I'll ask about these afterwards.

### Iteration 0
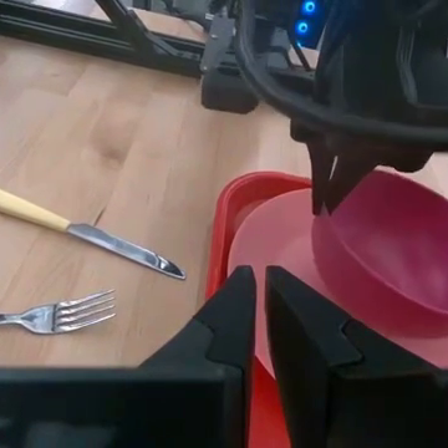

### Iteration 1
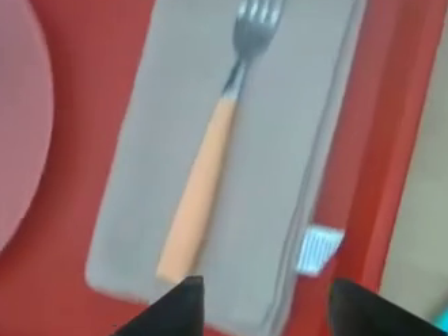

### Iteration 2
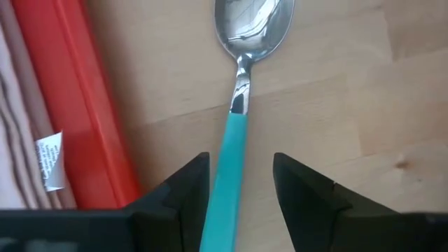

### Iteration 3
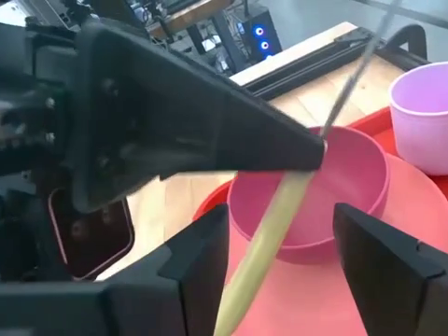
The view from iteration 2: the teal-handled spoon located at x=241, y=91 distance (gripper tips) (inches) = 1.5
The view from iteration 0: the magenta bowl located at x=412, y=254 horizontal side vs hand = right
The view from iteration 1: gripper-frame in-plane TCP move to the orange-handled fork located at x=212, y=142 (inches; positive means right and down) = [-0.7, -0.4]
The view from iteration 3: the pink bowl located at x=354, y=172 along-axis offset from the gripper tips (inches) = 7.3
